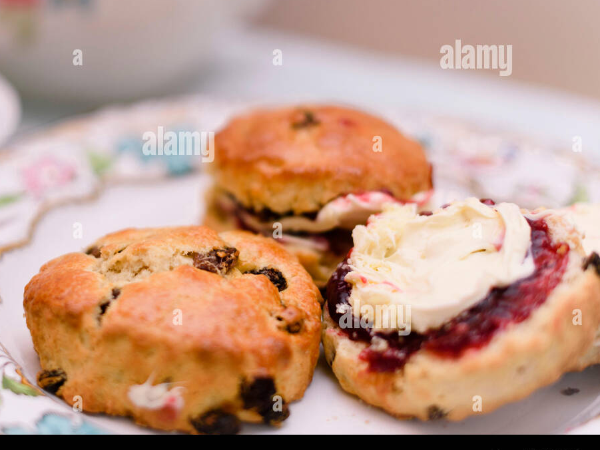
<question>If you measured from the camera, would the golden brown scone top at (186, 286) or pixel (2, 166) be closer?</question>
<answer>the golden brown scone top at (186, 286)</answer>
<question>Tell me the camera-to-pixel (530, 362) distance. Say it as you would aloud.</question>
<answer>two hundred forty-seven millimetres</answer>
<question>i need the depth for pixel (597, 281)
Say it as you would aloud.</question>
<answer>two hundred fifty-nine millimetres</answer>
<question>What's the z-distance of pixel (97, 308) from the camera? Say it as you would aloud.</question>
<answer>two hundred fifty-nine millimetres</answer>
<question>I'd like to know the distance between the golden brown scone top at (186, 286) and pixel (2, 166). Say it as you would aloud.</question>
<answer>one hundred two millimetres</answer>
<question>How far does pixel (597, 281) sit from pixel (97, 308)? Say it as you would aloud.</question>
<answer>one hundred six millimetres</answer>
